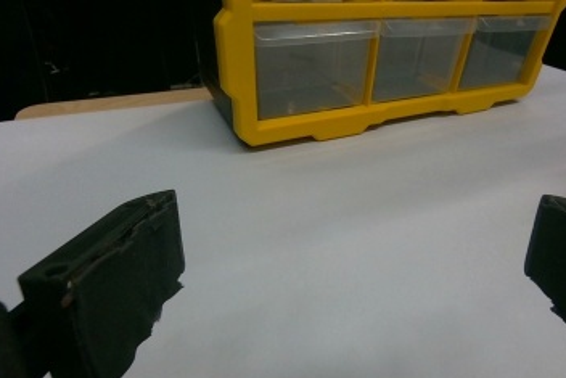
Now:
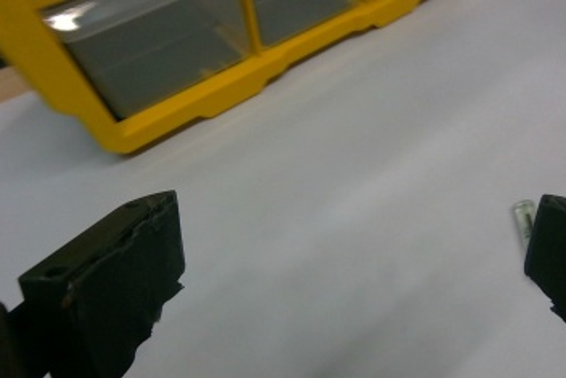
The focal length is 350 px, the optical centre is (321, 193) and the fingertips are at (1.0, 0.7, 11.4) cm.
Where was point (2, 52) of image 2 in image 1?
[220, 38]
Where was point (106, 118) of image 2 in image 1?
[254, 111]
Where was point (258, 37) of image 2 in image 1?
[370, 92]
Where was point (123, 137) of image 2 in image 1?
[256, 130]
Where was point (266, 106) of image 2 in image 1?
[361, 145]
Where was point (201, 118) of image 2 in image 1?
[312, 138]
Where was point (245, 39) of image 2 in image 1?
[359, 92]
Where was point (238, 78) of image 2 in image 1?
[349, 115]
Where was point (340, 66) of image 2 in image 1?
[426, 131]
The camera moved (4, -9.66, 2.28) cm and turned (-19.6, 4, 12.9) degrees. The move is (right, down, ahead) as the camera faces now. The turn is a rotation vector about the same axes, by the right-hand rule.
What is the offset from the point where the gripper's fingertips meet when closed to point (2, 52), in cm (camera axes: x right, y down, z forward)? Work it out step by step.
Same point in image 1: (220, 38)
Lens distortion: small
Corrected for the turn = (220, 38) rotated by (19.6, -4, -12.9) degrees = (107, -105)
Disparity in y = -105 - 52 = -157 px
Pixels from centre = -105 - 193 = -298 px
Depth = (focal length * move down - pixels from centre * move ahead) / disparity = (350 * (-9.66) - (-298) * 2.28) / (-157) = (-3381 - (-679.44)) / (-157) = -2701.56 / (-157) = 17.2 cm
Right of the camera = (x - centre x) * depth / focal length = (2 - 321) * 17.2 / 350 = -15.7 cm
Down from the camera = (y - centre y) * depth / focal length = (52 - 193) * 17.2 / 350 = -6.9 cm
Offset = (right, down, depth) - fingertips = (-15.7, -6.9, 17.2) - (1.0, 0.7, 11.4) = (-16.7, -7.6, 5.8) cm
Is that point where the fingertips would close? no
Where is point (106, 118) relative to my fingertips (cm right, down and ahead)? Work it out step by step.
Same point in image 1: (254, 111)
Lens distortion: small
Corrected for the turn = (254, 111) rotated by (19.6, -4, -12.9) degrees = (182, -10)
Disparity in y = -10 - 118 = -128 px
Pixels from centre = -10 - 193 = -203 px
Depth = (focal length * move down - pixels from centre * move ahead) / disparity = (350 * (-9.66) - (-203) * 2.28) / (-128) = (-3381 - (-462.84)) / (-128) = -2918.16 / (-128) = 22.8 cm
Right of the camera = (x - centre x) * depth / focal length = (106 - 321) * 22.8 / 350 = -14.0 cm
Down from the camera = (y - centre y) * depth / focal length = (118 - 193) * 22.8 / 350 = -4.9 cm
Offset = (right, down, depth) - fingertips = (-14.0, -4.9, 22.8) - (1.0, 0.7, 11.4) = (-15.0, -5.6, 11.4) cm
Is that point where the fingertips would close? no
